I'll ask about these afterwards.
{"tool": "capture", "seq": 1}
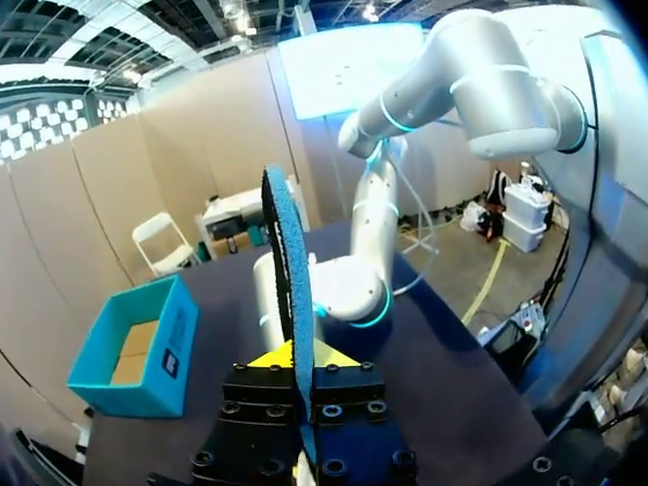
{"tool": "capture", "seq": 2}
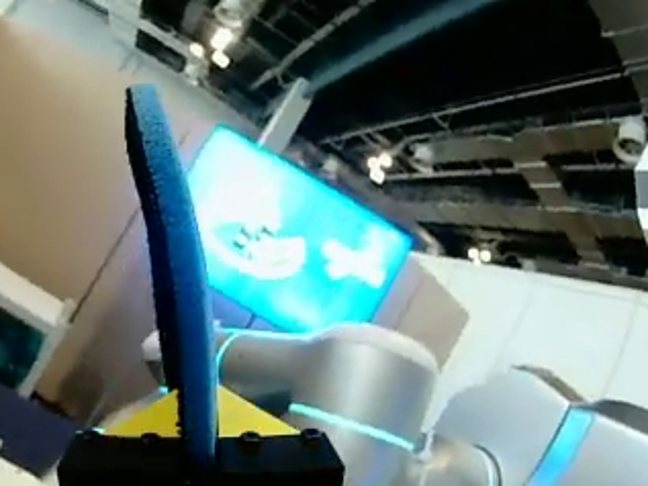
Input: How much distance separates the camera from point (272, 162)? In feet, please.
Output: 6
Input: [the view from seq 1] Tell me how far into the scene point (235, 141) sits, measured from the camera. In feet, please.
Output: 6
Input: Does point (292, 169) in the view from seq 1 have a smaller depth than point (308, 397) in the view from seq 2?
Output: no
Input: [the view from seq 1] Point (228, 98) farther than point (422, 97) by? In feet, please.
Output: 5
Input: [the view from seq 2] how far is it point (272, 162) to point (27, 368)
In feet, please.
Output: 5
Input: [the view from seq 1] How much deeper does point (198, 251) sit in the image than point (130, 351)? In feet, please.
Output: 6
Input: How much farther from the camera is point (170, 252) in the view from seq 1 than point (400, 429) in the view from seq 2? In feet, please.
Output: 6
